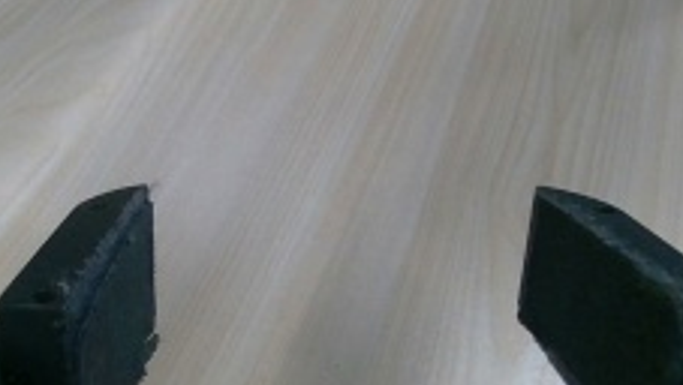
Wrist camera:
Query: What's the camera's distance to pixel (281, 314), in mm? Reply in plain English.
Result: In camera coordinates, pixel (281, 314) has a depth of 194 mm.
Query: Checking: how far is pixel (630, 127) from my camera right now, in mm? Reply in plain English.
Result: Pixel (630, 127) appears at a camera distance of 261 mm.
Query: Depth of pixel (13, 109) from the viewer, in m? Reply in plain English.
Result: Pixel (13, 109) appears at a camera distance of 0.227 m.
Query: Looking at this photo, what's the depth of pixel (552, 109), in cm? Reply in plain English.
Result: In camera coordinates, pixel (552, 109) has a depth of 26.2 cm.
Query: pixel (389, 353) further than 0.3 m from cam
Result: No.
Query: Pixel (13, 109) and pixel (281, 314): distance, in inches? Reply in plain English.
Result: The estimated distance from pixel (281, 314) to pixel (13, 109) is 4.9 in.
